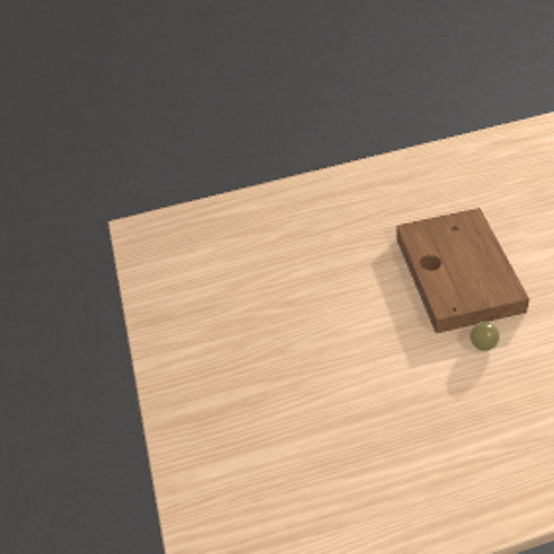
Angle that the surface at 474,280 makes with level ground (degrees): 0
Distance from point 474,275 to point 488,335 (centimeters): 11
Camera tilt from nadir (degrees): 43
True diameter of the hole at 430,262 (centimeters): 3
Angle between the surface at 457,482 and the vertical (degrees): 90
